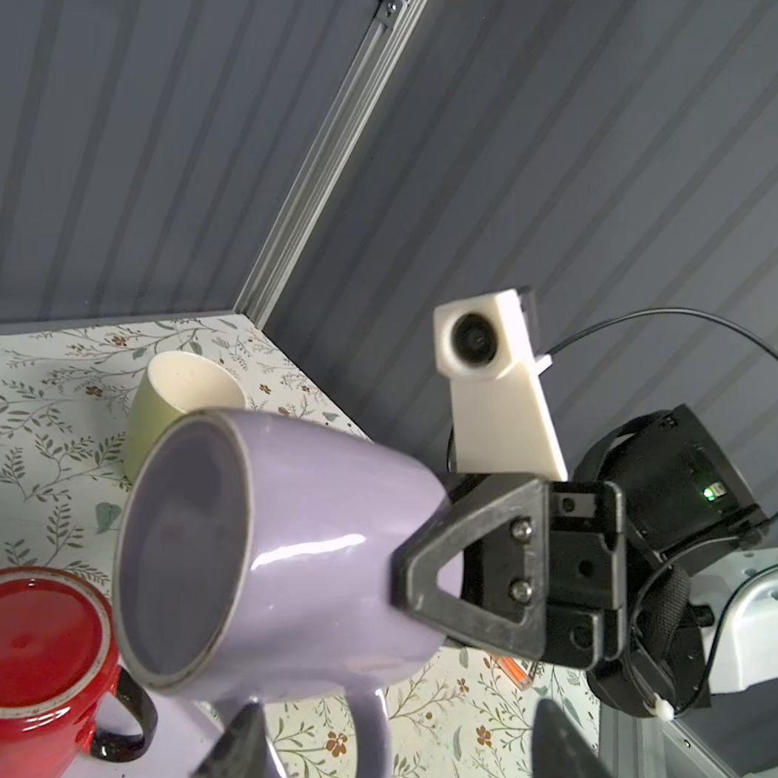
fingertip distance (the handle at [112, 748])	27.7cm
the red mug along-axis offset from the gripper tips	9.7cm
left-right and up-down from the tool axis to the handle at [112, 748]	16.2cm to the left; 18.7cm down
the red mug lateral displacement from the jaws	17.2cm to the left
